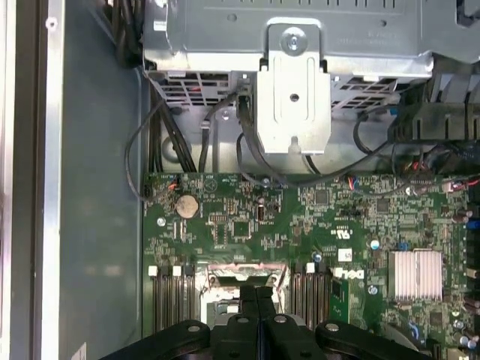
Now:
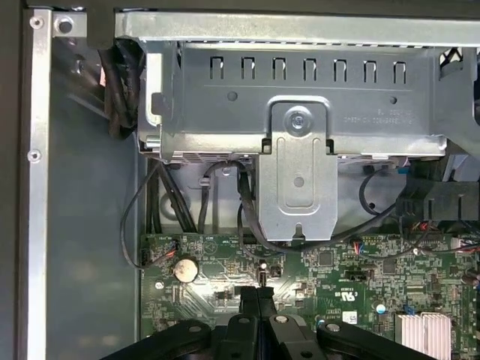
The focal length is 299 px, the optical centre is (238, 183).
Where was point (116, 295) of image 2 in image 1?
[120, 217]
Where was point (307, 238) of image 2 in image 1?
[302, 150]
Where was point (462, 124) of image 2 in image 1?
[446, 33]
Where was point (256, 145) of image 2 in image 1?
[254, 65]
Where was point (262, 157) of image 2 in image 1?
[259, 74]
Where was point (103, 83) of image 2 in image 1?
[111, 3]
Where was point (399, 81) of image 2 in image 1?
[388, 5]
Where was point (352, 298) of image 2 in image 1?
[348, 236]
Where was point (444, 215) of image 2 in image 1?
[432, 134]
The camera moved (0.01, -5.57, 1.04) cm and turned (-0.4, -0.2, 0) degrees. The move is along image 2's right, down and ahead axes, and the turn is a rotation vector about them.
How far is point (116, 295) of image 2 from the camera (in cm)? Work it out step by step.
Same point in image 1: (120, 217)
Lens distortion: small
With the camera's turn undone = (120, 217) rotated by (0.4, 0.2, 0) degrees = (121, 215)
Parallax in y = 215 - 295 = -80 px
Pixels from centre = 215 - 183 = 32 px
Depth = (focal length * move down - pixels from centre * move ahead) / parallax = (299 * (-5.57) - 32 * 1.04) / (-80) = (-1665.43 - 33.28) / (-80) = -1698.71 / (-80) = 21.2 cm
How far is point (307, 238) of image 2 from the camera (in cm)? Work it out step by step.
Same point in image 1: (302, 150)
Lens distortion: small
With the camera's turn undone = (302, 150) rotated by (0.4, 0.2, 0) degrees = (303, 148)
Parallax in y = 148 - 238 = -90 px
Pixels from centre = 148 - 183 = -35 px
Depth = (focal length * move down - pixels from centre * move ahead) / parallax = (299 * (-5.57) - (-35) * 1.04) / (-90) = (-1665.43 - (-36.4)) / (-90) = -1629.03 / (-90) = 18.1 cm
